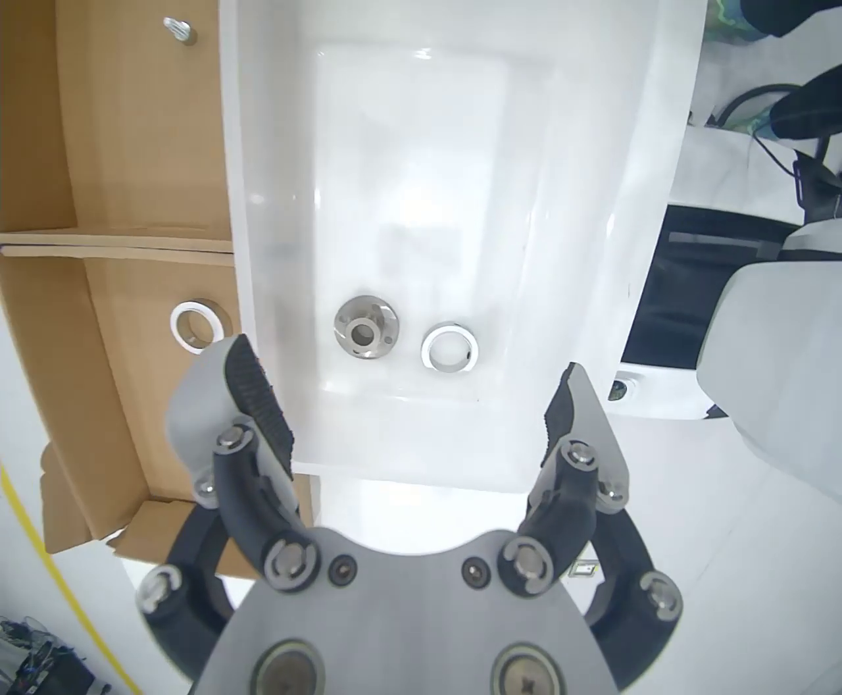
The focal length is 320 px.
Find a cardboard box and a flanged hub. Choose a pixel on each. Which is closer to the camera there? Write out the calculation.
Cardboard box: at (112, 342), depth ~ 29.3 cm
Flanged hub: at (367, 328), depth ~ 26.0 cm
Comparison: 26.0 < 29.3
Answer: flanged hub
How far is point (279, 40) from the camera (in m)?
0.173
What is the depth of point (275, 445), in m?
0.090
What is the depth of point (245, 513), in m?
0.068
